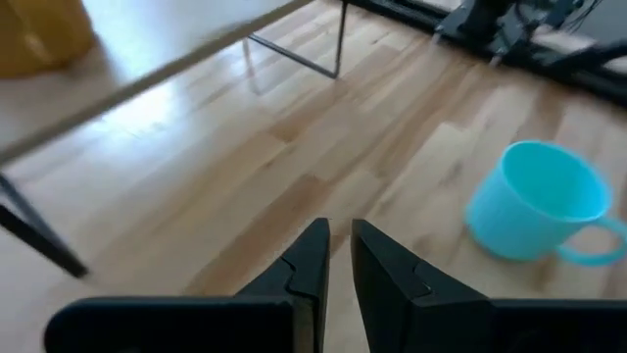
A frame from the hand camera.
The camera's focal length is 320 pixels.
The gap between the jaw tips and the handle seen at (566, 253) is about 30.2 cm.
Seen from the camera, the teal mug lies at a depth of 31.7 cm.
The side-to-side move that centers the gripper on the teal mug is 21.7 cm right.
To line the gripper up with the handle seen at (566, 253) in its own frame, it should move 22.9 cm right and 11.3 cm down.
